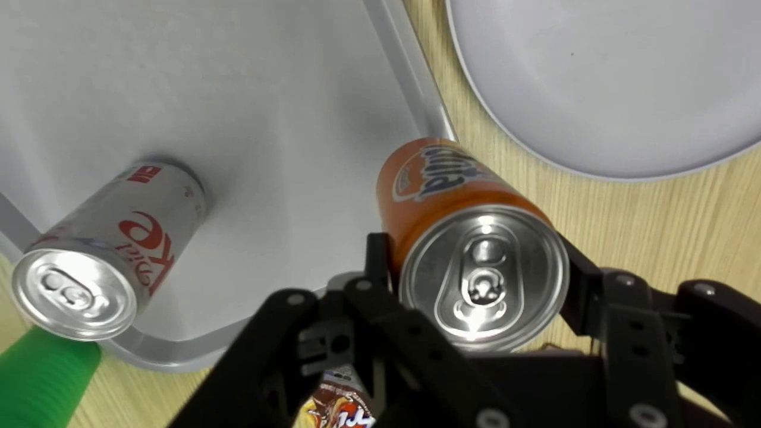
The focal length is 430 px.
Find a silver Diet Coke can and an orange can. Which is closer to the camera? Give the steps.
Silver Diet Coke can: at (91, 271), depth ≈ 19.4 cm
Orange can: at (479, 257), depth ≈ 14.1 cm
Depths: 14.1 < 19.4
Closer: orange can
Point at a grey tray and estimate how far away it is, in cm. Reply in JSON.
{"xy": [276, 91], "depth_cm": 26.4}
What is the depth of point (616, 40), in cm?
25.9
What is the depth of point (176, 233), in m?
0.244
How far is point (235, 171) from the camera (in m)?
0.286
